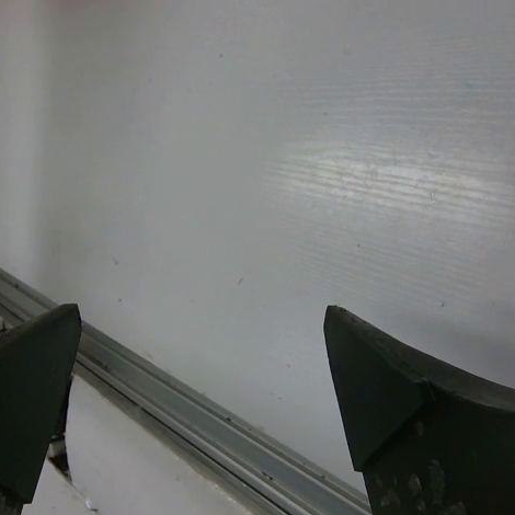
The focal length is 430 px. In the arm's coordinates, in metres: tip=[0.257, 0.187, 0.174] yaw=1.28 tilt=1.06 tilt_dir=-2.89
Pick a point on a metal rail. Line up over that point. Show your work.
Metal rail: pixel (310, 498)
Spot straight below the gripper: (383, 286)
Gap right in the picture ≈ -0.055 m
Gap up in the picture ≈ -0.158 m
Picture right, in the arm's axes = (cos(yaw), sin(yaw)) = (cos(1.28), sin(1.28)) = (0.287, 0.958)
Picture up, in the arm's axes = (-sin(yaw), cos(yaw)) = (-0.958, 0.287)
Move = gap right × picture right + gap up × picture up = -0.055 × (0.287, 0.958) + (-0.158) × (-0.958, 0.287) = (0.136, -0.098) m
Target = tip + move = (0.257, 0.187) + (0.136, -0.098) = (0.393, 0.089) m
Length of the move = √(0.136² + (-0.098)²) = 0.168 m
Lined up before the move (within 0.02 m)? 0.168 ≥ 0.02, so no
